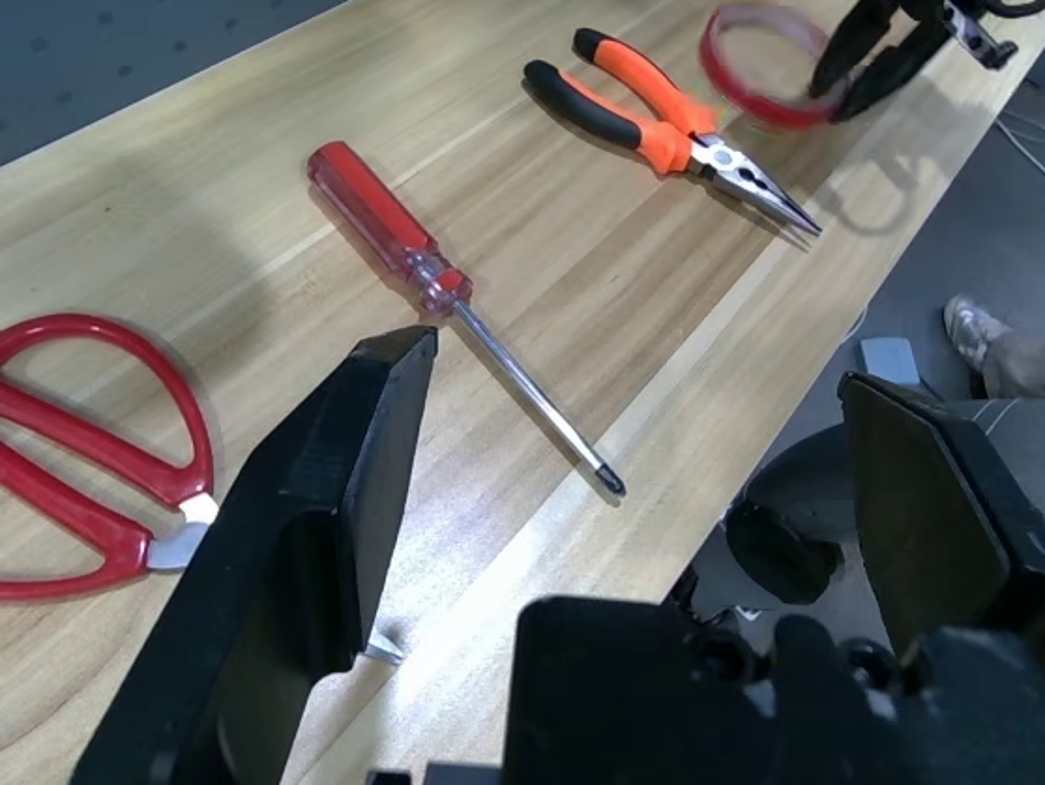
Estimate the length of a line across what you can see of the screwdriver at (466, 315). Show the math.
Actual size ≈ 18.3 cm
Endpoints: (318, 149), (625, 493)
Size in the image = √((625 − 318)² + (493 − 149)²) = 461 px
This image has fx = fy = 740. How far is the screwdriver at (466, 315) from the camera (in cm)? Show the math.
Distance = focal length × actual size ÷ size in the image = 740 × 18.3 ÷ 461 = 29.4 cm
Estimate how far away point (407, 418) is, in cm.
11.1
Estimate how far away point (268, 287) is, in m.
0.291
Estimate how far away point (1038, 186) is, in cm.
128.4
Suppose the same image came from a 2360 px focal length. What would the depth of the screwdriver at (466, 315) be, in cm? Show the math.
Distance = focal length × actual size ÷ size in the image = 2360 × 18.3 ÷ 461 = 93.7 cm
